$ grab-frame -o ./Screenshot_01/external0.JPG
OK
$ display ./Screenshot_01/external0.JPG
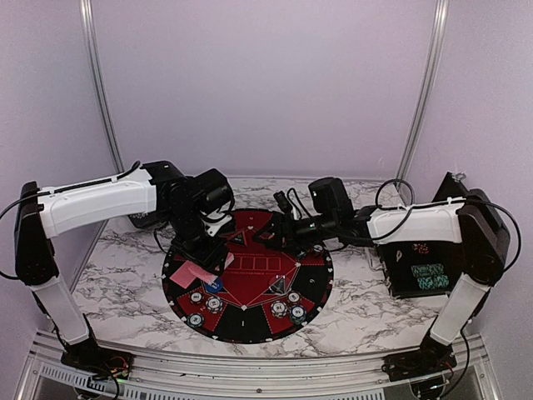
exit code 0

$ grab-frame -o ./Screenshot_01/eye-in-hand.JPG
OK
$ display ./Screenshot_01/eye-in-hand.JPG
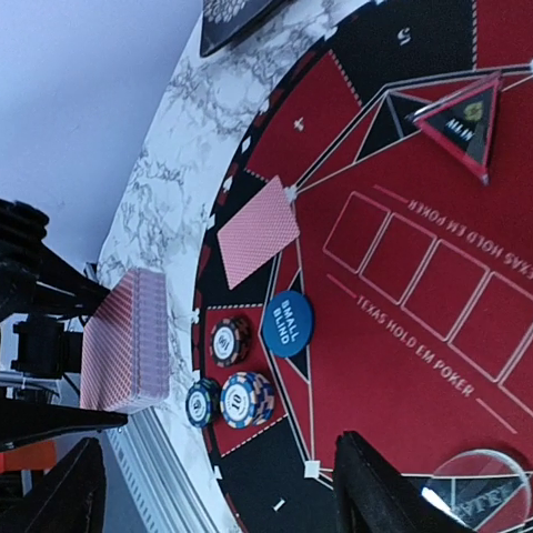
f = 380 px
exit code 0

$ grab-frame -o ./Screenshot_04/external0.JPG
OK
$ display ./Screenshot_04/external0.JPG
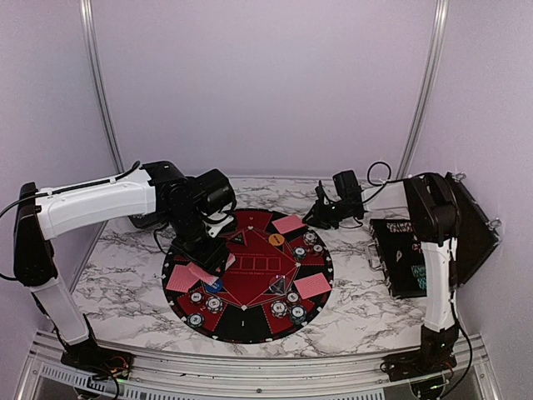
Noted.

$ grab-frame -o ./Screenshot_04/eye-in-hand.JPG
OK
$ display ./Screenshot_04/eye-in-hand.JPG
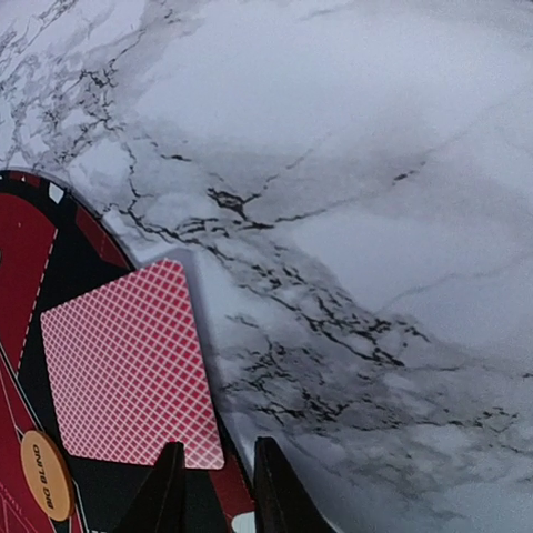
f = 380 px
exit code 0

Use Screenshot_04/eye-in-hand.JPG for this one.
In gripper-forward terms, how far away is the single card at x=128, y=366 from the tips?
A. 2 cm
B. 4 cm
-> B
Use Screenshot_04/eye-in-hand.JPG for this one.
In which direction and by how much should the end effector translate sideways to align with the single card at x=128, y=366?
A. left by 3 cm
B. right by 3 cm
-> A
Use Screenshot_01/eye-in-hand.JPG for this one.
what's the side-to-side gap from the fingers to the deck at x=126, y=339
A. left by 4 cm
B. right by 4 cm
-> A
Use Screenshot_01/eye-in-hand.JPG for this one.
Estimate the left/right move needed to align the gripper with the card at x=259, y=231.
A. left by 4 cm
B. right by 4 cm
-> B
